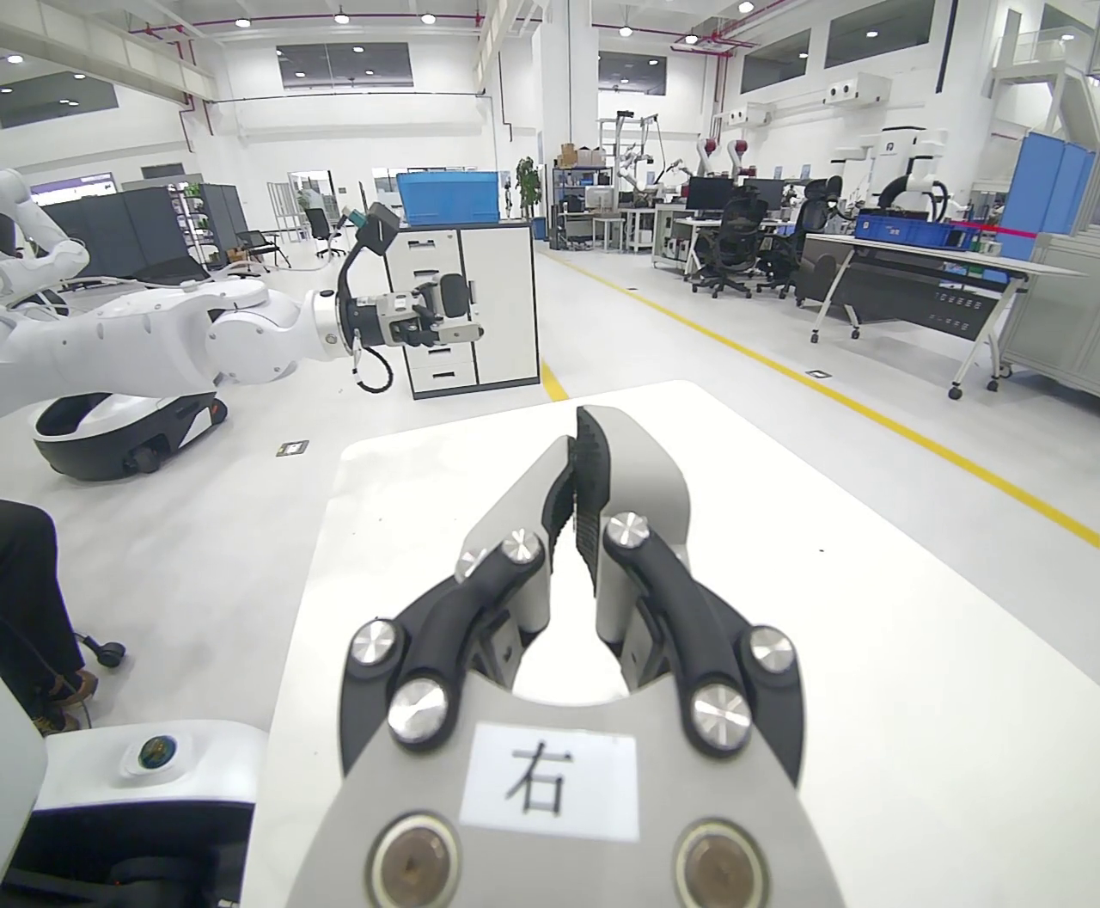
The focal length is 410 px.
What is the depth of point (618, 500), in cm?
10.1
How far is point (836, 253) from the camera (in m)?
3.289
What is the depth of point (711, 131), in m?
6.680
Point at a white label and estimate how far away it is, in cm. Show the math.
Position in the image: (528, 780)
Edge pixels: (467, 774), (637, 788)
Apparent size = √((637 − 467)² + (788 − 774)²) = 171 px
Real size ≈ 2.4 cm
Depth = focal length × real size ÷ apparent size = 410 × 2.4 ÷ 171 = 5.8 cm
